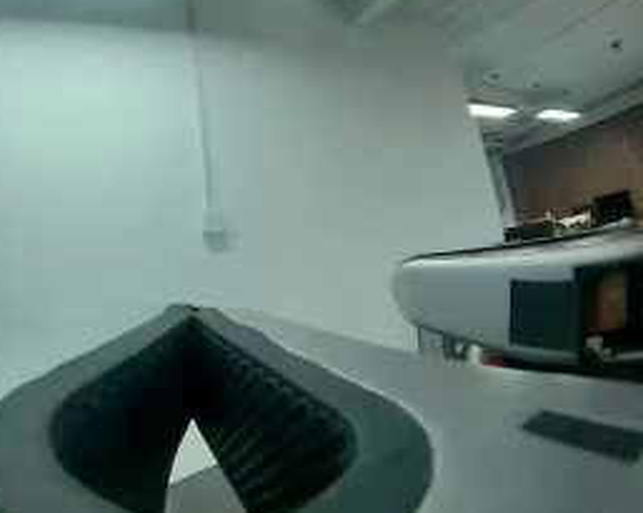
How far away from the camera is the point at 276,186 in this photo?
5.277ft

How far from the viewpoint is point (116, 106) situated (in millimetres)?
1190

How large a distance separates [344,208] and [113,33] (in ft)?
4.273

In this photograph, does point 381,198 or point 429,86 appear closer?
point 381,198

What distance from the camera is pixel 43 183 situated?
3.409ft

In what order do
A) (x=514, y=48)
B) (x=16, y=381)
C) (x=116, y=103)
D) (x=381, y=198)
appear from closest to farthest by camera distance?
(x=16, y=381) → (x=116, y=103) → (x=381, y=198) → (x=514, y=48)

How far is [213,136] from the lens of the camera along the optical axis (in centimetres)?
143.9

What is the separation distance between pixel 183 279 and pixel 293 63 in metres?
1.157

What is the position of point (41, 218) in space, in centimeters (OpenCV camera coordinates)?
(-91.4, -6.9, 104.0)

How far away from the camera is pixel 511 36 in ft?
9.630

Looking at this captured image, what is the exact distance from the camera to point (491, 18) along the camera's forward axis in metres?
2.573

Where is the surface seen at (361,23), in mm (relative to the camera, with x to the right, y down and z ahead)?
(311, -1312, 1989)

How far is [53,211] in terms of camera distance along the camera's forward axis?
1.065m

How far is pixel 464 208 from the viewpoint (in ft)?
7.890

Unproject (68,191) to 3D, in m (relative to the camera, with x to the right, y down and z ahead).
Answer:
(-0.851, -0.179, 1.095)

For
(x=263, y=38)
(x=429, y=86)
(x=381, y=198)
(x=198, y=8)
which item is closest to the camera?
(x=198, y=8)

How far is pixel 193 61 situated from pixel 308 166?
0.706m

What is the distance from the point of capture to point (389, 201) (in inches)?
79.01

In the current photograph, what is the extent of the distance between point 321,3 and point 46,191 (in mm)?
1784

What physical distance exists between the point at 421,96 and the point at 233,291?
1678 mm

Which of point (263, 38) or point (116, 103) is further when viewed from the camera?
point (263, 38)

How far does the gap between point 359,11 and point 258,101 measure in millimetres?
911

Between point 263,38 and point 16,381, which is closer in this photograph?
point 16,381
